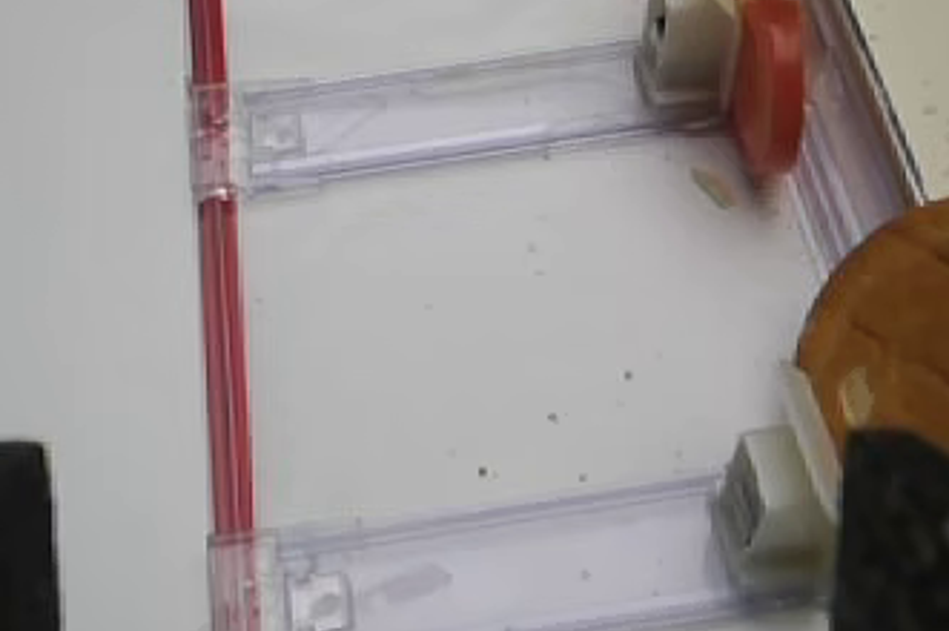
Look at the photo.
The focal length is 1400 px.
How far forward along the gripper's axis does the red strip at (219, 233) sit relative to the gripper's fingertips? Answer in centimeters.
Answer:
26.0
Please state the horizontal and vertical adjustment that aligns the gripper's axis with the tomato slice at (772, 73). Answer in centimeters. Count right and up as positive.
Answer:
(8.5, -2.5)
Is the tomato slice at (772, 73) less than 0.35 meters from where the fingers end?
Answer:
yes
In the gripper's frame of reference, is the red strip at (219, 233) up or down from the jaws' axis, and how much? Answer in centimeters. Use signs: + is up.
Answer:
-7.9
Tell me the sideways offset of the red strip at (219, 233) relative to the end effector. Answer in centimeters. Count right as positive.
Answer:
-5.8
